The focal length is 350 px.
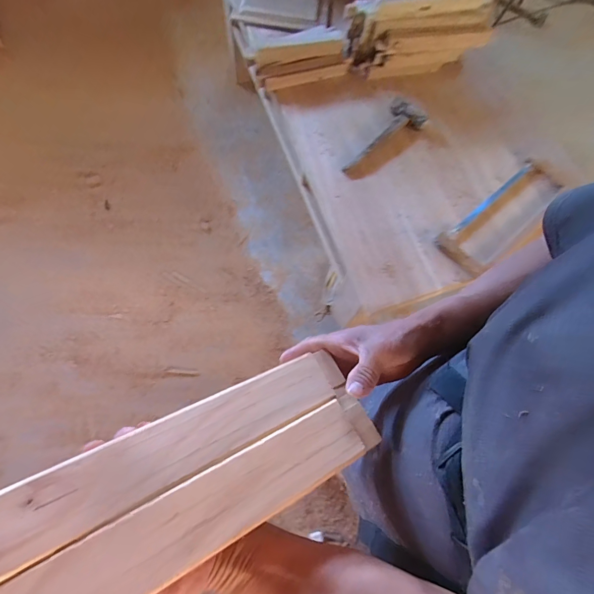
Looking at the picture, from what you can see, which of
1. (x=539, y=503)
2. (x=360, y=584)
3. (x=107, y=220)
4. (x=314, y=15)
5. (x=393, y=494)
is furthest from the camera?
(x=107, y=220)

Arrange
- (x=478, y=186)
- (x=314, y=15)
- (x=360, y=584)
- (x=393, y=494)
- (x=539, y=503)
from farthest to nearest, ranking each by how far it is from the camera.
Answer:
1. (x=314, y=15)
2. (x=478, y=186)
3. (x=393, y=494)
4. (x=360, y=584)
5. (x=539, y=503)

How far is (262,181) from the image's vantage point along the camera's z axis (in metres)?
1.567

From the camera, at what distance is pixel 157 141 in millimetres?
1691

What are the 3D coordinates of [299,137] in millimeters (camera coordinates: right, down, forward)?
(8, -473, 1038)

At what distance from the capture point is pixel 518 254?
0.417 metres

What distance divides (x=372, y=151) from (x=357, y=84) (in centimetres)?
23.1

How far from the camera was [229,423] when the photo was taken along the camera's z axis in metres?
0.324

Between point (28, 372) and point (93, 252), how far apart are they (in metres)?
0.528

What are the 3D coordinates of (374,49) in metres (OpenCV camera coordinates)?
(0.224, -0.716, 1.014)

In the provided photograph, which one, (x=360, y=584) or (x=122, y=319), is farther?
(x=122, y=319)

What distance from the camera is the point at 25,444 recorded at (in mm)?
1254

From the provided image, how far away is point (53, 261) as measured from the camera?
146.2cm

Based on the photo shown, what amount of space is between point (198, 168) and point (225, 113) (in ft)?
1.080

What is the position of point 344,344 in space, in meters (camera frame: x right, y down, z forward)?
(0.054, 0.054, 0.396)

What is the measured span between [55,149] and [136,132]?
1.278 feet

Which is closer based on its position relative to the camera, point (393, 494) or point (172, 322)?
point (393, 494)

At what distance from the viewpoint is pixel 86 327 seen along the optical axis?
1398 mm

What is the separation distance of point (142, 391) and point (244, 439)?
3.921 feet

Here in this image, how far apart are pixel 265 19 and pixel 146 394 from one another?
1.346 meters

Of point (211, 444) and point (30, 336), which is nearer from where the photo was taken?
point (211, 444)

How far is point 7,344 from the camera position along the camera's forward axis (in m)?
1.360

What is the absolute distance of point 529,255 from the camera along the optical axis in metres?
0.406
